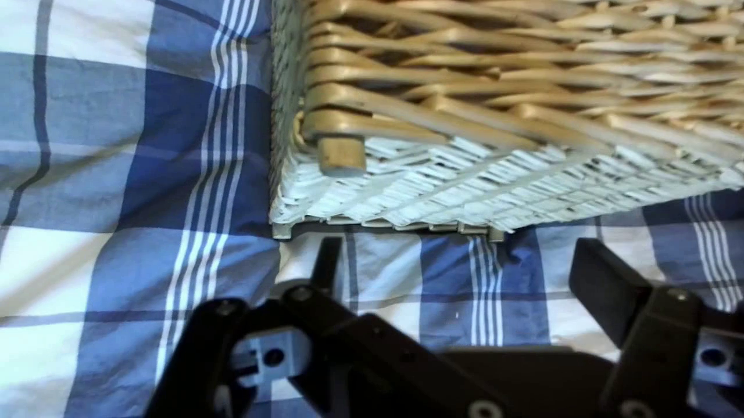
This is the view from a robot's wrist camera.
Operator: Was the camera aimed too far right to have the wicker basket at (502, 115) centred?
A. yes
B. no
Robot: B
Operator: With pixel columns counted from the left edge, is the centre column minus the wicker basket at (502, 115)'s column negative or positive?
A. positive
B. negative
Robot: B
